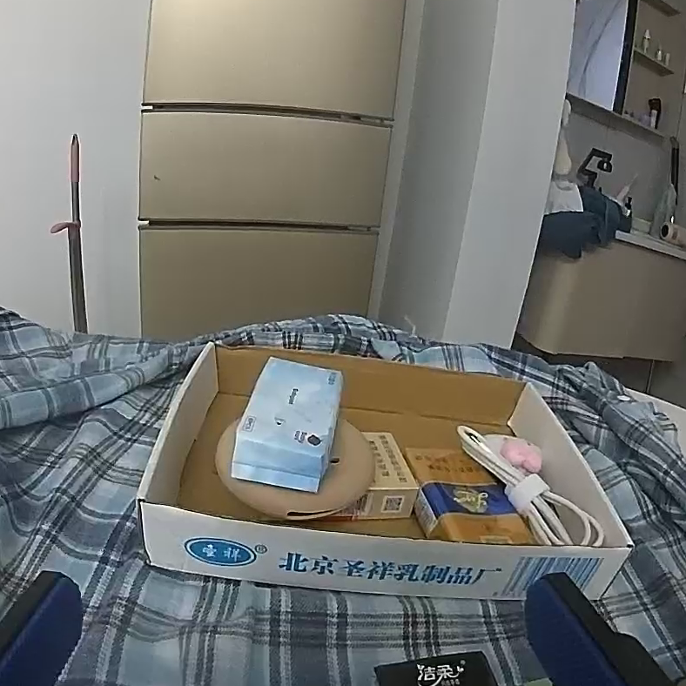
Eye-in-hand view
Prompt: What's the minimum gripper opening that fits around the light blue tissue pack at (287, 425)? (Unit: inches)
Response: Close to 1.7 inches.

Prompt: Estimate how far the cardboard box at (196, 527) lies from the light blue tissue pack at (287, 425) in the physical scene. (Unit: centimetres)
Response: They're about 6.3 centimetres apart.

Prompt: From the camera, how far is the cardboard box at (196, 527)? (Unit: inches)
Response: Looks like 8.7 inches.

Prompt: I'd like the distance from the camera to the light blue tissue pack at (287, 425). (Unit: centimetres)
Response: The depth is 24.6 centimetres.

